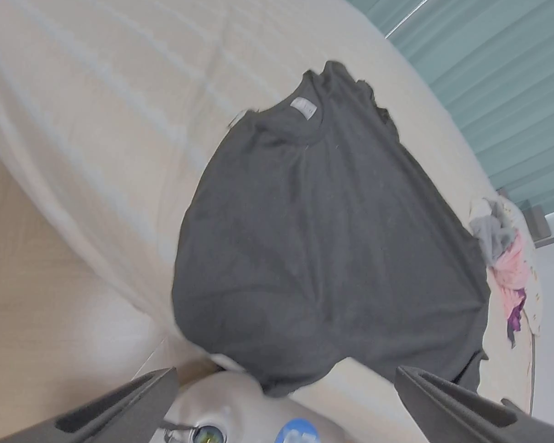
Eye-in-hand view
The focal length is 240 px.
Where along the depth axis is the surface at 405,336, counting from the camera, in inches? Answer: approx. 9.4in
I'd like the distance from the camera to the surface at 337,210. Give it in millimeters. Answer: approx. 258mm
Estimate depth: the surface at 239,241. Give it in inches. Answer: approx. 7.3in
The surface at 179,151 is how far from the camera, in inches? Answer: approx. 7.8in
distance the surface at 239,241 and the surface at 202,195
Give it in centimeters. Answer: approx. 4.9cm
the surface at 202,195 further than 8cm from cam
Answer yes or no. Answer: yes
